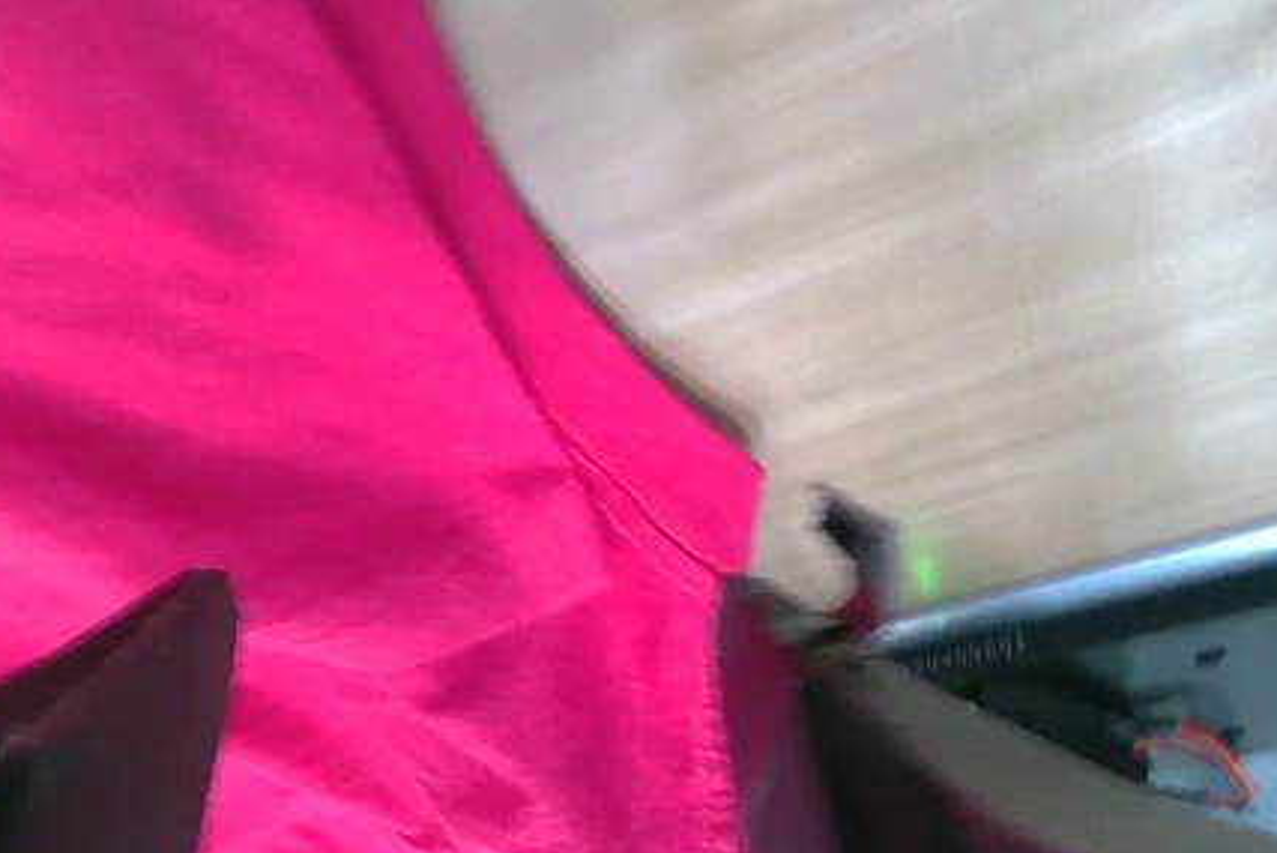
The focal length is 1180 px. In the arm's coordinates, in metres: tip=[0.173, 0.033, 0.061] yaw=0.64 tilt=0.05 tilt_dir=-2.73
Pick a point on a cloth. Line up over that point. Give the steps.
Cloth: at (40, 240)
Where the gripper would land: (491, 314)
Gap right in the image ≈ -0.068 m
Gap up in the image ≈ 0.012 m
Image right, in the arm's axes = (cos(yaw), sin(yaw)) = (cos(0.64), sin(0.64)) = (0.802, 0.597)
Image up, in the arm's axes = (-sin(yaw), cos(yaw)) = (-0.597, 0.802)
Move = gap right × image right + gap up × image up = -0.068 × (0.802, 0.597) + 0.012 × (-0.597, 0.802) = (-0.062, -0.031) m
Target = tip + move = (0.173, 0.033) + (-0.062, -0.031) = (0.111, 0.002) m
Distance to move = √((-0.062)² + (-0.031)²) = 0.069 m
Lined up already (within 0.02 m)? 0.069 ≥ 0.02, so no
